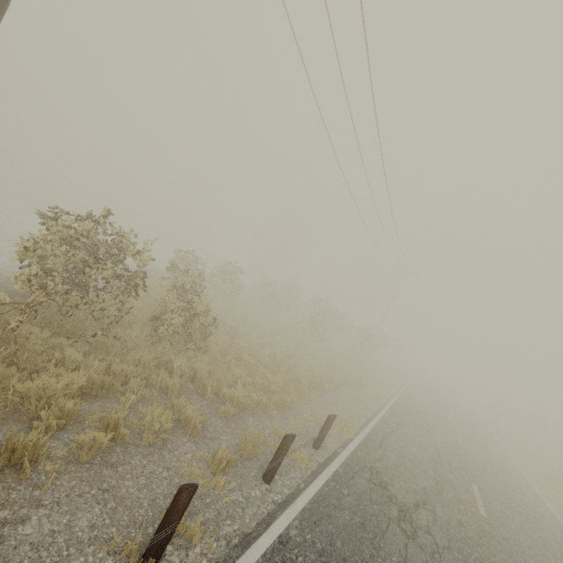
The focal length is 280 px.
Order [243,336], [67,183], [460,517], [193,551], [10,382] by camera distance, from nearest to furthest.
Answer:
1. [193,551]
2. [10,382]
3. [460,517]
4. [243,336]
5. [67,183]

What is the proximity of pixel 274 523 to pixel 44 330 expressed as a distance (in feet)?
18.6

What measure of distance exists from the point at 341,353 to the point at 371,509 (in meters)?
17.7

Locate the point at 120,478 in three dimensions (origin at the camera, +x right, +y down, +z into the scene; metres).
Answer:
(-2.31, 2.81, 4.02)

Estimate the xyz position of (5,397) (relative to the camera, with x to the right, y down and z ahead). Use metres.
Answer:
(-4.38, 1.84, 4.47)

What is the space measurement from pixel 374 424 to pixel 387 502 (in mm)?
4938

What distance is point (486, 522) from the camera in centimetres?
765

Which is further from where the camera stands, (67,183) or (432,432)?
(67,183)

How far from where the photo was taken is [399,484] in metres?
7.39

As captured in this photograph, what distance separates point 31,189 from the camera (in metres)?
30.5

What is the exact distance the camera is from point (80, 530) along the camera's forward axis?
3.20m

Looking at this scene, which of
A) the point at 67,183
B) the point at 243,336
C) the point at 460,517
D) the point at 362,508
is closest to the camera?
the point at 362,508

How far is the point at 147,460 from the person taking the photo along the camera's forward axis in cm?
453

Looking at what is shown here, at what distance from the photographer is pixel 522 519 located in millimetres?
9195

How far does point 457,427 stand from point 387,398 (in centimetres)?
551

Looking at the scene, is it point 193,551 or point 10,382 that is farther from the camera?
point 10,382

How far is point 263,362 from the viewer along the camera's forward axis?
11.3 m

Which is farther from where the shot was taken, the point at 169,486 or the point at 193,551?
the point at 169,486
